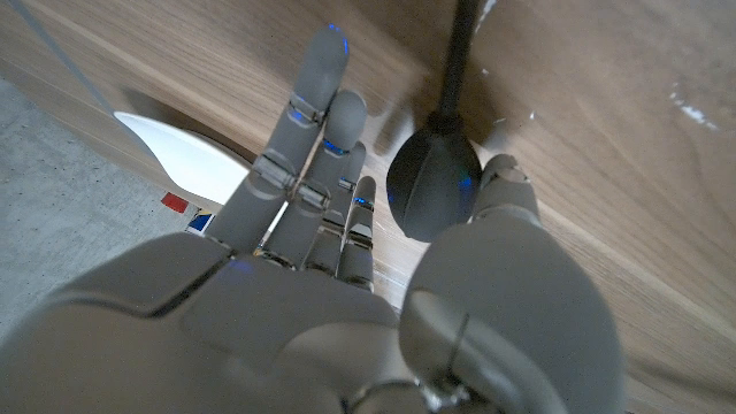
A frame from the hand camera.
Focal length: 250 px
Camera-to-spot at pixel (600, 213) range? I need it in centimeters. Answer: The camera is 15.1 cm from the spot at pixel (600, 213).
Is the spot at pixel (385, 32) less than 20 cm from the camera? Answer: Yes.
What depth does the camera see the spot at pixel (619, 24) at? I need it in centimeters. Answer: The camera is 8.3 cm from the spot at pixel (619, 24).
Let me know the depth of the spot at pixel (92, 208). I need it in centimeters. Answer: It's about 68.1 cm away.
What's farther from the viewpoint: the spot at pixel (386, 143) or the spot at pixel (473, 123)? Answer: That's the spot at pixel (386, 143).
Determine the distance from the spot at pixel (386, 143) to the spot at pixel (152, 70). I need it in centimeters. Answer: It comes to 20.9 cm.
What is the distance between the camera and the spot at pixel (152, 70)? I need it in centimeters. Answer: Somewhere near 21.5 cm.
